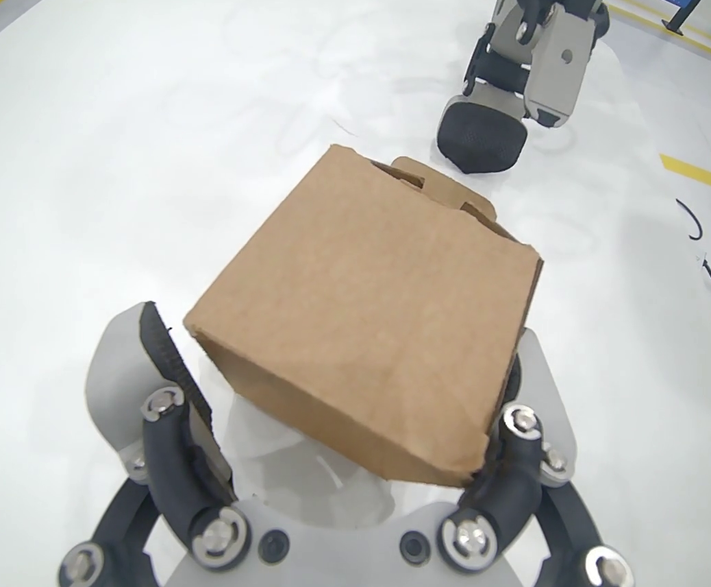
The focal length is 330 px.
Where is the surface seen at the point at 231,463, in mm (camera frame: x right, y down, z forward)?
(-53, 72, 132)

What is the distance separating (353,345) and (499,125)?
21.1 cm

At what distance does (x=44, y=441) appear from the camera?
0.121 metres

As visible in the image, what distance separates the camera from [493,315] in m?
0.094

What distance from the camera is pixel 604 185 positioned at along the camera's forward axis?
277 millimetres

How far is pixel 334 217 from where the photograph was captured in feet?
0.326

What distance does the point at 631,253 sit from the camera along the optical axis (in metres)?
0.244

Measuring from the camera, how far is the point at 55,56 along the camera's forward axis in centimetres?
22.7

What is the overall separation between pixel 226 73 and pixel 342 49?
107mm

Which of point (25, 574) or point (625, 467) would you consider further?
point (625, 467)

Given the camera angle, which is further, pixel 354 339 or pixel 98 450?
pixel 98 450

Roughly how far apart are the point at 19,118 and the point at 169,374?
245 millimetres

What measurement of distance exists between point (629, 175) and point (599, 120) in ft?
0.245

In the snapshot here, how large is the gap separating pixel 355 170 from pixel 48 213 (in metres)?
0.177

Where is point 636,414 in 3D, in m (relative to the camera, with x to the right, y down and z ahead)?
(0.163, 0.069, 0.180)

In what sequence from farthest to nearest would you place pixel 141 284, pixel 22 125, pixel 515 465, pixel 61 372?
pixel 22 125
pixel 141 284
pixel 61 372
pixel 515 465

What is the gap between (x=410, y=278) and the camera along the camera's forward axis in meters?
0.094

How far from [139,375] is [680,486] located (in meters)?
0.264

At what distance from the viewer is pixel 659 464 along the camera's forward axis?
16.8cm

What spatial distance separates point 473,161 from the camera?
0.770 ft

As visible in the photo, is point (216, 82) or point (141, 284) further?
point (216, 82)

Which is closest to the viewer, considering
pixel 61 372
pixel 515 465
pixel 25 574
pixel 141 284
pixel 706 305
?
pixel 515 465

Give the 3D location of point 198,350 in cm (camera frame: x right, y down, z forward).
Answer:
(-7.5, 2.7, 15.3)
